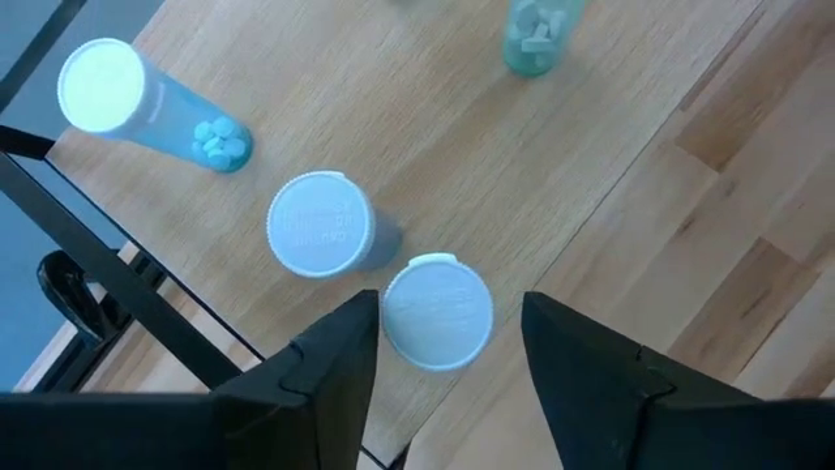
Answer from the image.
width (the white bottle cap located at [106, 99]): 2.4 cm
distance from camera to the translucent green bottle: 15.1 cm
distance camera to the white bottle cap located at [106, 99]: 10.4 cm
